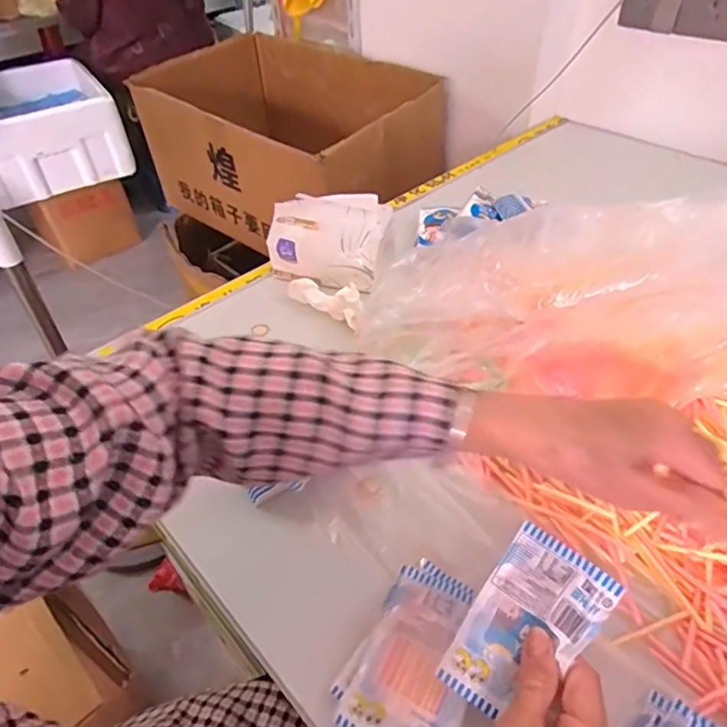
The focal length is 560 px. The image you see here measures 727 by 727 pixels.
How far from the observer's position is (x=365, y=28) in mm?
1109

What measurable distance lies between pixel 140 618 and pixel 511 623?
89.1 cm

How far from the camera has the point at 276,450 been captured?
319 millimetres

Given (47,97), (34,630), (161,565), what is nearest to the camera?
(34,630)

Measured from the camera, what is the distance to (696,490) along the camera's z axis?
291 millimetres

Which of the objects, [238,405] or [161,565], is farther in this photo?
[161,565]

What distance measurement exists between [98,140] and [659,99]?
4.299 ft

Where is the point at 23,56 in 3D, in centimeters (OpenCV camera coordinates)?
(-131.9, -119.1, 216.5)

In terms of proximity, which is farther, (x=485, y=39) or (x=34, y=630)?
(x=485, y=39)

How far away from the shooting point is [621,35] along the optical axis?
2.711ft

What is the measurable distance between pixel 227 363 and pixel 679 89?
837 millimetres

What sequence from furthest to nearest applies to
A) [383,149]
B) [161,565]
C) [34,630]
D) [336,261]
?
1. [161,565]
2. [383,149]
3. [336,261]
4. [34,630]

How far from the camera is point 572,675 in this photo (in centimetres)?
28.9

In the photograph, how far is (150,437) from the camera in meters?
0.27

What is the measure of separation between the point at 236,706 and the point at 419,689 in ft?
0.76

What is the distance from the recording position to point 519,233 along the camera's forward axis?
0.45 metres

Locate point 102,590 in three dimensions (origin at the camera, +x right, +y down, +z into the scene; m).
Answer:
(-0.488, 0.425, 1.047)

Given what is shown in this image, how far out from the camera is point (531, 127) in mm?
946

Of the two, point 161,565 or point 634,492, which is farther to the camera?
point 161,565

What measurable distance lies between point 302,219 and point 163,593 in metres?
0.77

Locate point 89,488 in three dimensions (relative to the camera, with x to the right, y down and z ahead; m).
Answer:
(-0.121, 0.055, 0.247)

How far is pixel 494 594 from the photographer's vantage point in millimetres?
330

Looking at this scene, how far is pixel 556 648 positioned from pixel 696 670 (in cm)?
10.6
